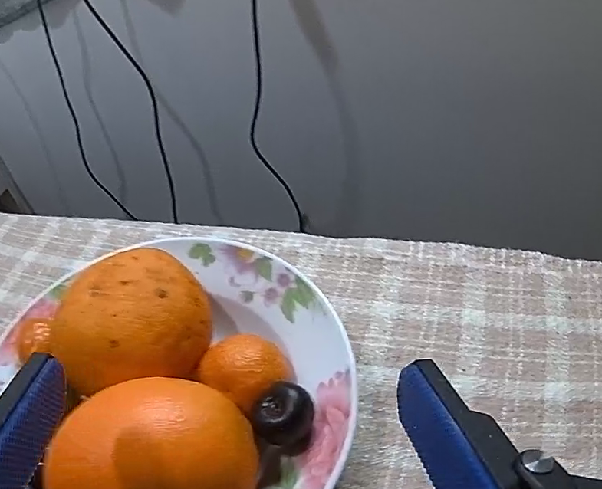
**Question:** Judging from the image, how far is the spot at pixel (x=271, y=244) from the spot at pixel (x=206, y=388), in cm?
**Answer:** About 14 centimetres, straight-line.

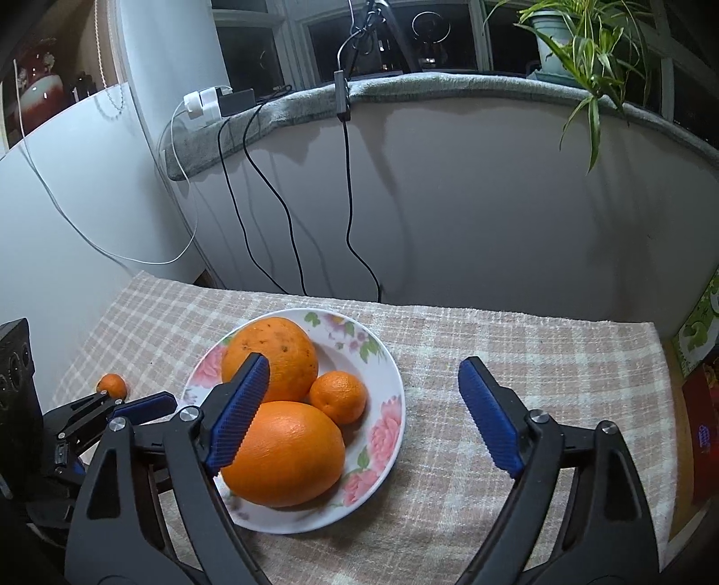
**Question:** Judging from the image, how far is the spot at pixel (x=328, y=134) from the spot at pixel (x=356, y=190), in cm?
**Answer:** About 9 centimetres, straight-line.

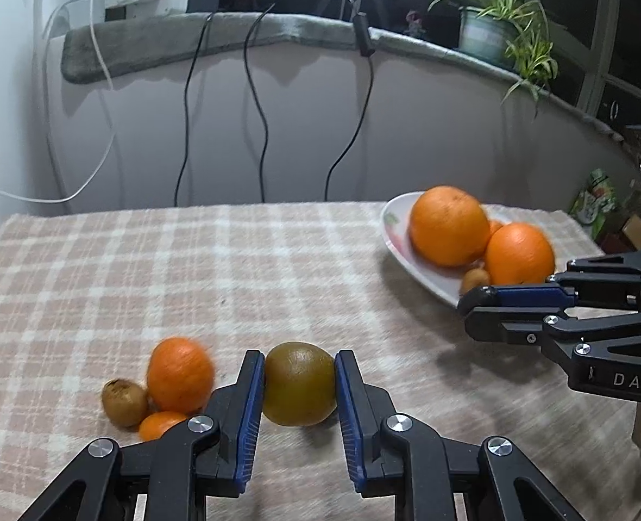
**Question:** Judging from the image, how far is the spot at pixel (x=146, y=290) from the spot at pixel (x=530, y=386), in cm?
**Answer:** About 29 centimetres, straight-line.

